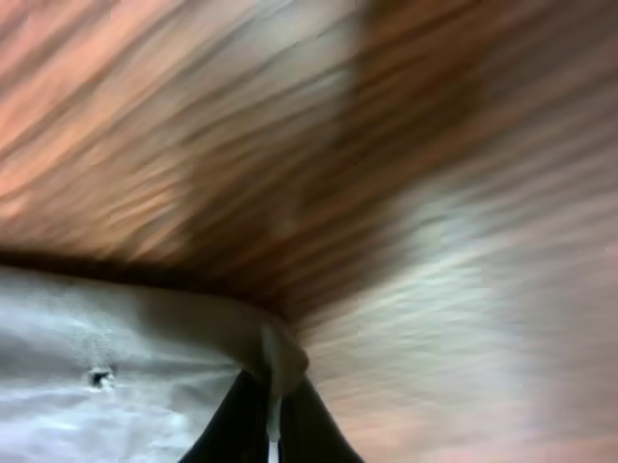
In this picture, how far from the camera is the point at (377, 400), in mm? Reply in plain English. The point at (377, 400) appears at a camera distance of 108mm.
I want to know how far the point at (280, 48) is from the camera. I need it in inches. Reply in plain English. The camera is separated from the point at (280, 48) by 2.5in.
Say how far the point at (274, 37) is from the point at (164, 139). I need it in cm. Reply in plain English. distance from the point at (274, 37) to the point at (164, 139) is roughly 2.7cm
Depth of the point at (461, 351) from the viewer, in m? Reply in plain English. Seen from the camera, the point at (461, 351) lies at a depth of 0.094m.
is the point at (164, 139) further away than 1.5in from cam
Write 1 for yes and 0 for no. 1
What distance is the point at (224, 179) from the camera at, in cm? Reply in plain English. The point at (224, 179) lies at roughly 7.7cm from the camera.
